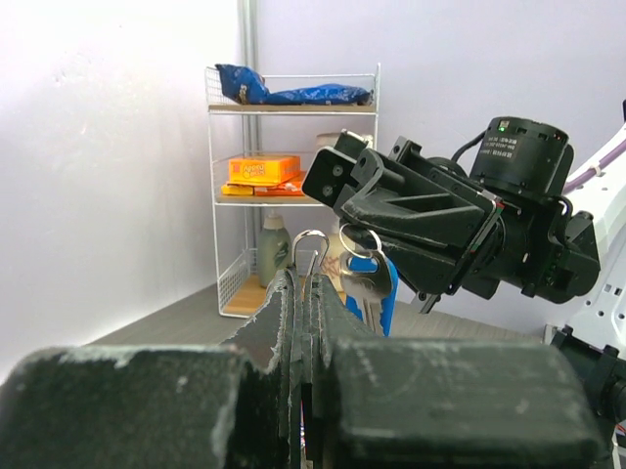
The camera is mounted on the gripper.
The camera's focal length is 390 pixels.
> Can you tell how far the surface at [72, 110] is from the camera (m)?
Roughly 0.655 m.
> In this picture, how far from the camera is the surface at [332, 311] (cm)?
About 10.0 cm from the camera.
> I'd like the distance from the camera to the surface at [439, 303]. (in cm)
85.3 cm.
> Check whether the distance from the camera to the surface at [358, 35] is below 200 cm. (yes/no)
Yes.
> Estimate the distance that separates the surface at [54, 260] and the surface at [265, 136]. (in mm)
About 561 mm apart.
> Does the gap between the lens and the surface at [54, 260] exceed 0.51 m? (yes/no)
Yes.
